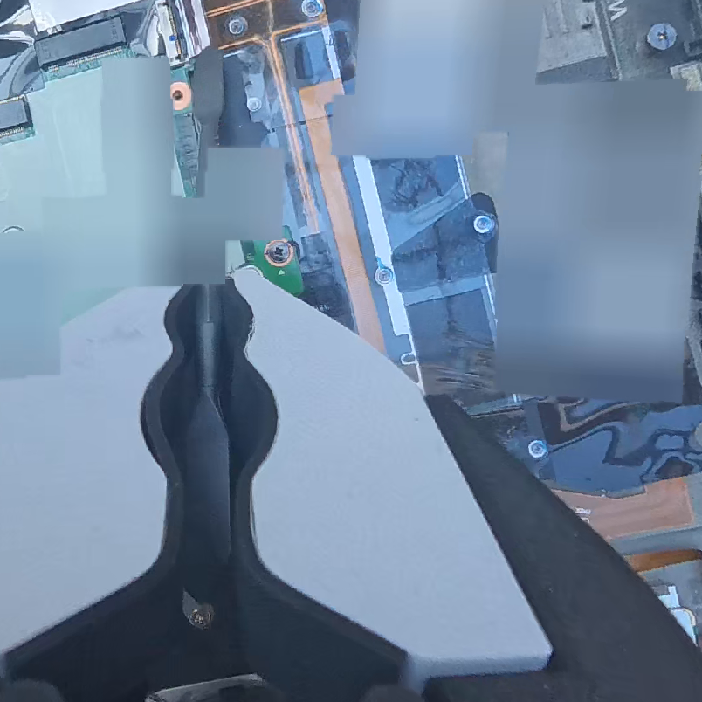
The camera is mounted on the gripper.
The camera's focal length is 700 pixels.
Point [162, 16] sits 15.9 centimetres from the camera.
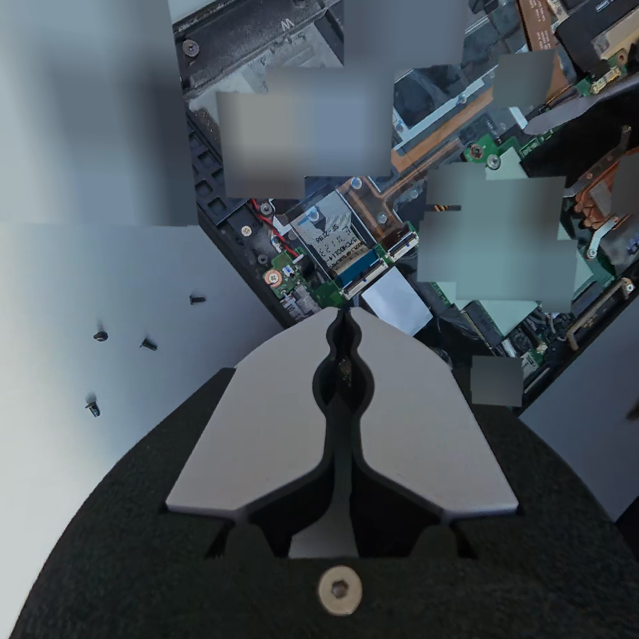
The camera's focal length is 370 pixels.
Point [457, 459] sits 6.8 centimetres from the camera.
